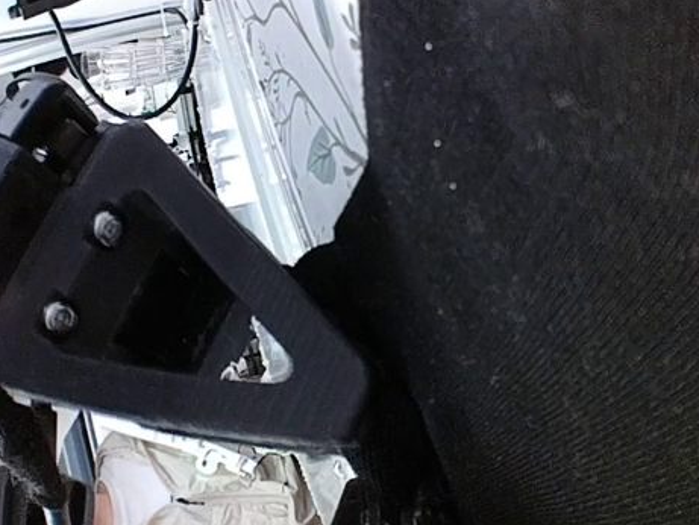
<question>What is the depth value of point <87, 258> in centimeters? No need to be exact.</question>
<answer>10 cm</answer>
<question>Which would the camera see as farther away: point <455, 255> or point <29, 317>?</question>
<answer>point <29, 317></answer>
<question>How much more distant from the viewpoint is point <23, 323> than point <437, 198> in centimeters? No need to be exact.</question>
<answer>3 cm</answer>
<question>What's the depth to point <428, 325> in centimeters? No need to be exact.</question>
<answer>8 cm</answer>
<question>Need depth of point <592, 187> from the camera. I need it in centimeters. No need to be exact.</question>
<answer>4 cm</answer>
